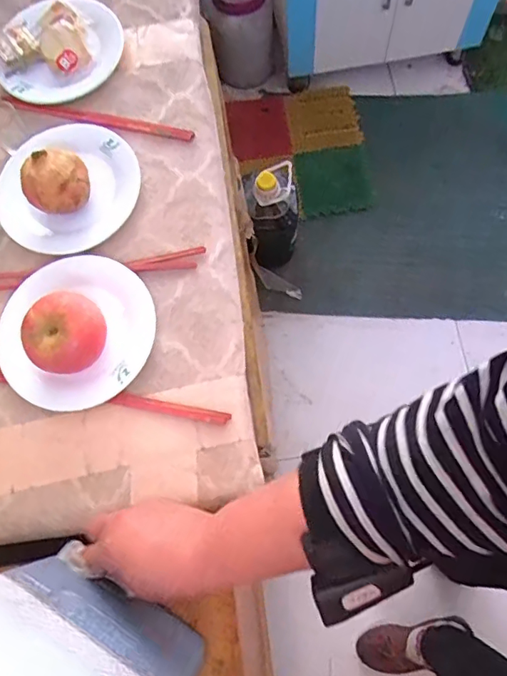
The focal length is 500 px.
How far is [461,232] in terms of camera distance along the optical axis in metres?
1.497

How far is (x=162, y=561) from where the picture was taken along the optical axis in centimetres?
34.7

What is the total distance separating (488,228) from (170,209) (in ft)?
4.212

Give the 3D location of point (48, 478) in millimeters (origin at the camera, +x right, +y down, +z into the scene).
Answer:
(-182, 124, 448)

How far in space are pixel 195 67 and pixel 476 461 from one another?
523mm

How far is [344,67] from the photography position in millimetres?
1629

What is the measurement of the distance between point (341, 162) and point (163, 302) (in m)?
1.219

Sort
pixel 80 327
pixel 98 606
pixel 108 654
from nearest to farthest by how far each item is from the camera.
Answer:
pixel 108 654
pixel 98 606
pixel 80 327

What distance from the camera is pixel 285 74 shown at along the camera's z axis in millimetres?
1597

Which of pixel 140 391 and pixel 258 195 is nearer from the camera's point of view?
pixel 140 391

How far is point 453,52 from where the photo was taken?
5.245 ft

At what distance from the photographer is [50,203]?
473 mm

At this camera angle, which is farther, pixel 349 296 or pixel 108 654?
pixel 349 296

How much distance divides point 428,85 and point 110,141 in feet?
5.234

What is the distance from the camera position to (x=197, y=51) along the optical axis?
22.71 inches

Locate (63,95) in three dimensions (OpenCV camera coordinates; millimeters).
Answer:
(-215, -276, 568)

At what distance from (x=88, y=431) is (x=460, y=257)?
1.298 metres

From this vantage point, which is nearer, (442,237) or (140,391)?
(140,391)

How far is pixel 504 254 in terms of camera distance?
1.461 meters

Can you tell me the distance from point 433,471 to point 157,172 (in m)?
0.406

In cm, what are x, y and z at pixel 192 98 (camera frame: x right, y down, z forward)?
(-6.8, -27.1, 56.1)

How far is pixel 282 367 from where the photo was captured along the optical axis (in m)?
1.369

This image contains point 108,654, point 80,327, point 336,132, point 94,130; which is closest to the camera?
point 108,654
